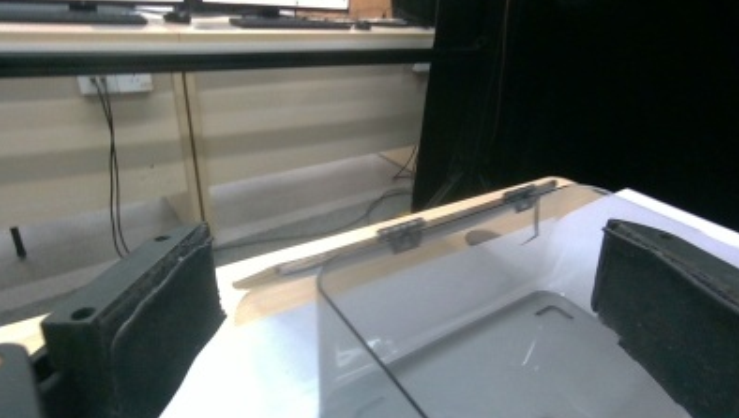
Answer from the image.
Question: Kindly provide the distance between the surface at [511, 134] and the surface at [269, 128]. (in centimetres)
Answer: 84.7

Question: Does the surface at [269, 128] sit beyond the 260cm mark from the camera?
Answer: nope

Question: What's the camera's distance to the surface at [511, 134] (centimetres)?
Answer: 143.5

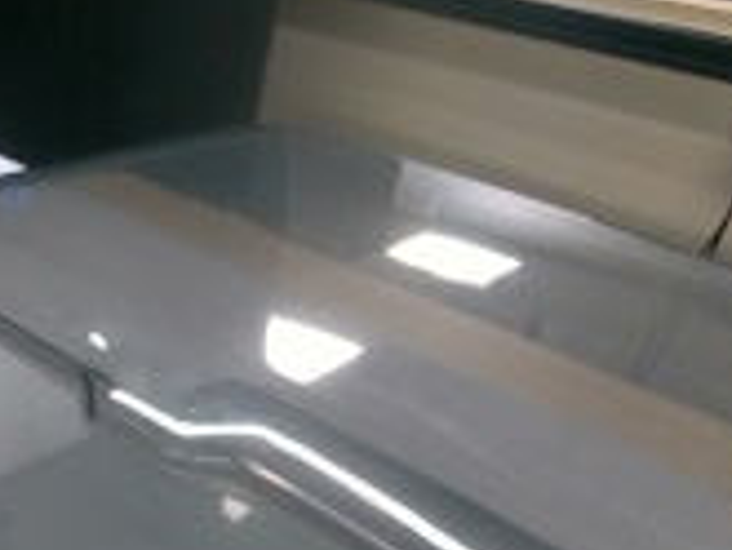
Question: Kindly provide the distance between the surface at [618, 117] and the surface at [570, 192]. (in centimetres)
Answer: 13.3

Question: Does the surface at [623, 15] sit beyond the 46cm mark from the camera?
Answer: yep

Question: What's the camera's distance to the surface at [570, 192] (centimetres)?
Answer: 153.0

